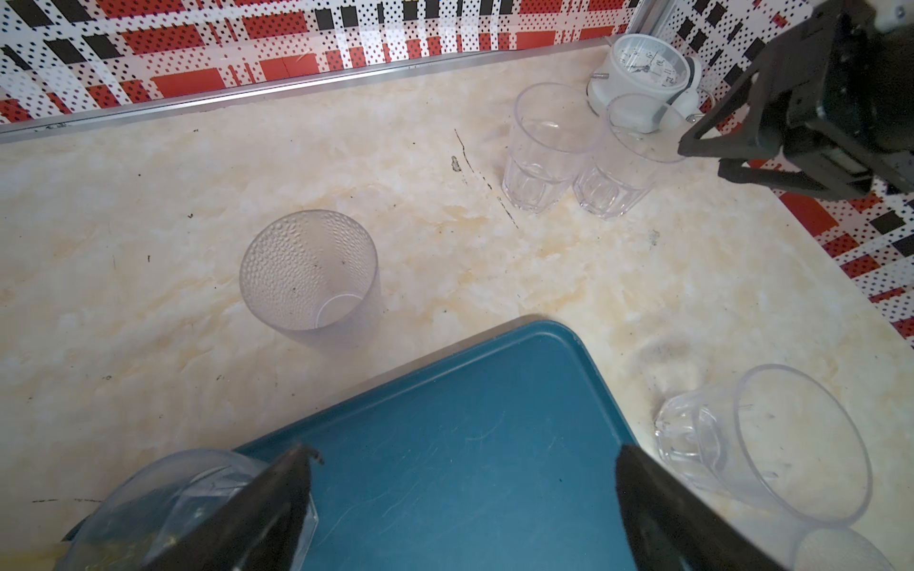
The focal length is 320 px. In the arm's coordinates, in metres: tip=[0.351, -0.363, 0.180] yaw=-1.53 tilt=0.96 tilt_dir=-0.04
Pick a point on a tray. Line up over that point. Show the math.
Tray: pixel (494, 395)
Where the gripper would land: (435, 464)
Error right in the image ~ 0.048 m
Error up in the image ~ 0.047 m
Image right, in the arm's axes = (cos(yaw), sin(yaw)) = (cos(-1.53), sin(-1.53)) = (0.041, -0.999)
Image up, in the arm's axes = (-sin(yaw), cos(yaw)) = (0.999, 0.041)
Move = error right * image right + error up * image up = 0.048 * (0.041, -0.999) + 0.047 * (0.999, 0.041) = (0.049, -0.046) m
Target = tip + move = (0.351, -0.363) + (0.049, -0.046) = (0.400, -0.409) m
Length of the move = sqrt(0.049**2 + (-0.046)**2) = 0.067 m
Already lined up (within 0.02 m)? 0.067 >= 0.02, so no
